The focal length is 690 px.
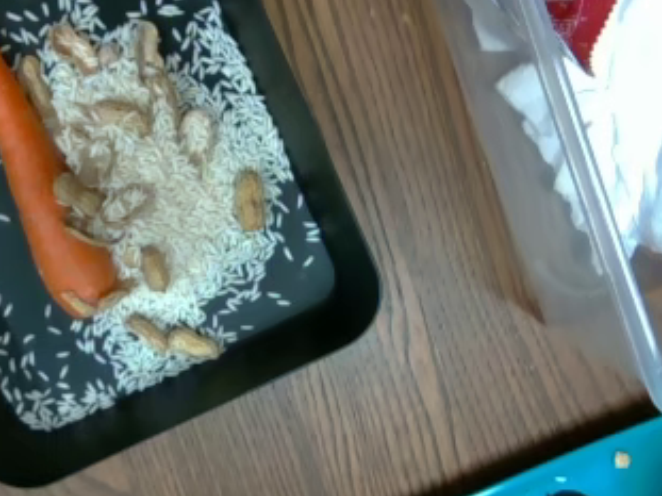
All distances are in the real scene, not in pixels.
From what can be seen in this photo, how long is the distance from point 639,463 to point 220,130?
26.8 centimetres

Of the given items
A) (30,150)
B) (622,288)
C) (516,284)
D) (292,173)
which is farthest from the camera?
(516,284)

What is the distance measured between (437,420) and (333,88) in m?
0.169

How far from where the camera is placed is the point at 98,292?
0.295m

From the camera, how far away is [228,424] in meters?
0.332

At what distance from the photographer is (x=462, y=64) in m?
0.333

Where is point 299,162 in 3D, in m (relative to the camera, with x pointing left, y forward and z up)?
(0.016, 0.320, 0.039)

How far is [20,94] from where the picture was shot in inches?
11.22

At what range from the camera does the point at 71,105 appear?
0.956 ft

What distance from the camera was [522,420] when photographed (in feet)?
1.191

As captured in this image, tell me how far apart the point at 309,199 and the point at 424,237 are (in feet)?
0.193

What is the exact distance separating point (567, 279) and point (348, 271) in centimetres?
9.9

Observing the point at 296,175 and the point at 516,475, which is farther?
the point at 516,475

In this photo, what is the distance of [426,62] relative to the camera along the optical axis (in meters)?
0.331

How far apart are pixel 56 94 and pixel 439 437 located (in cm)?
24.6

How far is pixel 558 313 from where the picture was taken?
35.3cm

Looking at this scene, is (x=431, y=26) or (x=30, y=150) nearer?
(x=30, y=150)

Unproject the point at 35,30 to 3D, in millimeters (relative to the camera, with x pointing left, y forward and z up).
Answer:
(129, 289, 96)

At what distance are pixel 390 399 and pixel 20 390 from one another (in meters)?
0.180

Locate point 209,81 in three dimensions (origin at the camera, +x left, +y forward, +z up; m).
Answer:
(0.054, 0.307, 0.074)

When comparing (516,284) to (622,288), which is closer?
(622,288)

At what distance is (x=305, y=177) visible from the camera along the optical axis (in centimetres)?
32.1

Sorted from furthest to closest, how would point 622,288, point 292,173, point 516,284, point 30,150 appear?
point 516,284, point 292,173, point 30,150, point 622,288
